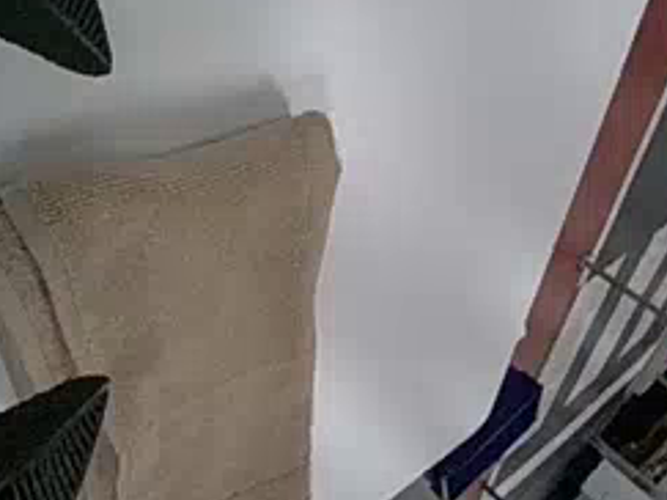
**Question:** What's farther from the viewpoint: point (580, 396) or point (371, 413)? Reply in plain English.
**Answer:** Between point (580, 396) and point (371, 413), the object deeper in the scene is point (580, 396).

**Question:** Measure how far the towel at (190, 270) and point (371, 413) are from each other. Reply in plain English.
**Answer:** A string stretched from the towel at (190, 270) to point (371, 413) would measure 35.5 centimeters.

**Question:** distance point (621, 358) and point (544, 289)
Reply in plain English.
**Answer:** The distance separating point (621, 358) and point (544, 289) is roughly 308.0 centimeters.

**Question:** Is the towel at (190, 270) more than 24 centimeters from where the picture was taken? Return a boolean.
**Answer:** true

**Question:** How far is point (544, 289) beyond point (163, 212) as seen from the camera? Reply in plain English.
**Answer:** Depth-wise, point (544, 289) exceeds point (163, 212) by 314.1 centimeters.

